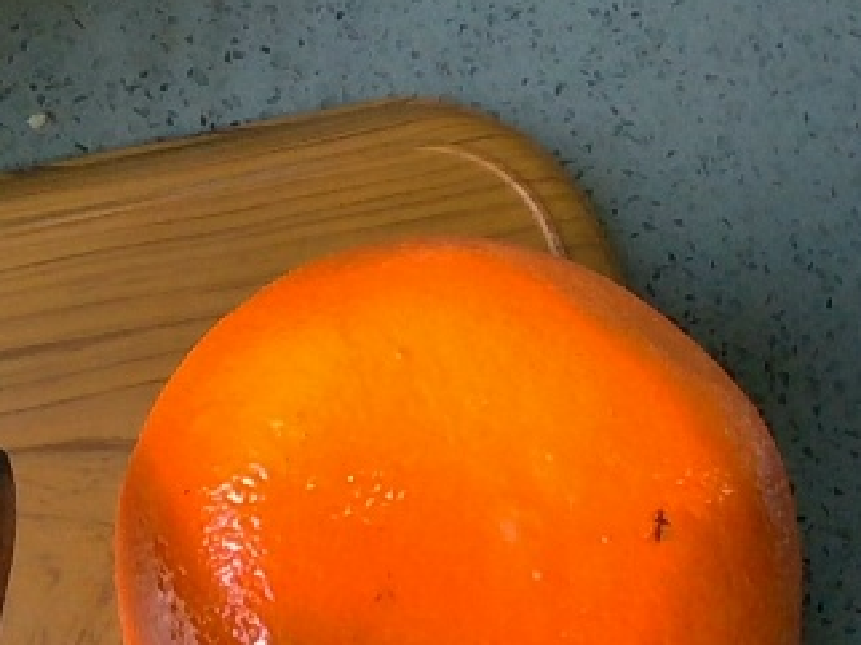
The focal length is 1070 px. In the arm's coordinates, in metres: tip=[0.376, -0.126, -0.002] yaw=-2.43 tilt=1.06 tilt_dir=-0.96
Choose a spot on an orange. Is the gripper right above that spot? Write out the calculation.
Orange: at (458, 549)
Going straight down, the gripper lands at: (431, 483)
Offset right in the picture: about -0.001 m
Offset up in the picture: about -0.009 m
Picture right, in the arm's axes = (cos(yaw), sin(yaw)) = (cos(-2.43), sin(-2.43)) = (-0.757, -0.653)
Picture up, in the arm's axes = (-sin(yaw), cos(yaw)) = (0.653, -0.757)
Move = offset right * picture right + offset up * picture up = -0.001 * (-0.757, -0.653) + (-0.009) * (0.653, -0.757) = (-0.005, 0.007) m
New position = tip + move = (0.376, -0.126) + (-0.005, 0.007) = (0.371, -0.119) m
Distance to move = sqrt((-0.005)^2 + 0.007^2) = 0.009 m
Lined up (within 0.02 m)? 0.009 < 0.02, so yes
